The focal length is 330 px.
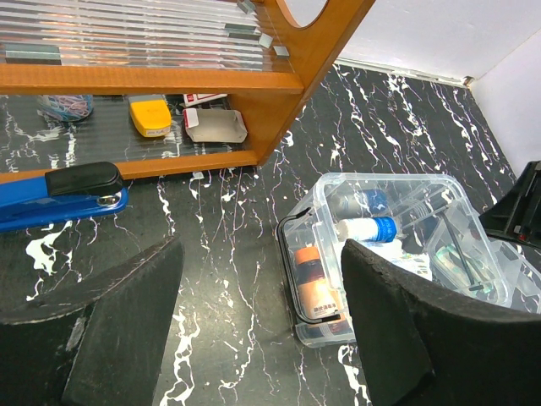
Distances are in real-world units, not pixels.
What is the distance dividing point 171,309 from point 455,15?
0.756 metres

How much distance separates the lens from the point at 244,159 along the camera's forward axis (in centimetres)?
42.8

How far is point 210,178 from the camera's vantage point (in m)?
0.425

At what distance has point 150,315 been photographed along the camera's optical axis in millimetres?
110

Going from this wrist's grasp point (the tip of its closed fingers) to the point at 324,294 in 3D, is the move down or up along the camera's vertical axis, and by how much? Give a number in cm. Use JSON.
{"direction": "down", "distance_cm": 7.7}

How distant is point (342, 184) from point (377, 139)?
27.4cm

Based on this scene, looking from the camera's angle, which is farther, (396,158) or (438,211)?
(396,158)

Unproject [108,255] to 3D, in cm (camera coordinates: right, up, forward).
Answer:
(-16.2, -5.2, 34.2)

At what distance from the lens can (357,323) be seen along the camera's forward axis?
122mm

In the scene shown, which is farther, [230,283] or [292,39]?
[230,283]

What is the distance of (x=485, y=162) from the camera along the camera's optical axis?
0.673m

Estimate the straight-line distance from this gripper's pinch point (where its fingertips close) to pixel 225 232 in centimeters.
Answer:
25.6

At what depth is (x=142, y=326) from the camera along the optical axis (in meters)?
0.103

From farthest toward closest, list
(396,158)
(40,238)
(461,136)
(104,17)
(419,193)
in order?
(461,136) → (396,158) → (419,193) → (40,238) → (104,17)

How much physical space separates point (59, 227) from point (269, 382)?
270mm

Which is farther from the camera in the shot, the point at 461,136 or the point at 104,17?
the point at 461,136

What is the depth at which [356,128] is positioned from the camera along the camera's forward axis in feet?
1.881

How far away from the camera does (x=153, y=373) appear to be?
114 millimetres

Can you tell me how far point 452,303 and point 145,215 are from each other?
0.347 metres

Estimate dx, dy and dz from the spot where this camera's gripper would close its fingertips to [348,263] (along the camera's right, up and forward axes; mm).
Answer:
(36, -5, -13)

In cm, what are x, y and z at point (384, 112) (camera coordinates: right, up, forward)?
(22.6, 17.6, 62.3)

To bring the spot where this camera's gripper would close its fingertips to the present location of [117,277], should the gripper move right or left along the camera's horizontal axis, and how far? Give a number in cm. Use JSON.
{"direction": "left", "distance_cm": 4.2}

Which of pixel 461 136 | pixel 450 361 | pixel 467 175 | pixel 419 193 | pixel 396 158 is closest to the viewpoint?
pixel 450 361

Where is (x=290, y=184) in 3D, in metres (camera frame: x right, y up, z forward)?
(0.037, 0.029, 0.467)

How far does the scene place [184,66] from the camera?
0.285 metres

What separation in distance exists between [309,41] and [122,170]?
0.769ft

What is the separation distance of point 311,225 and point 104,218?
0.726 feet
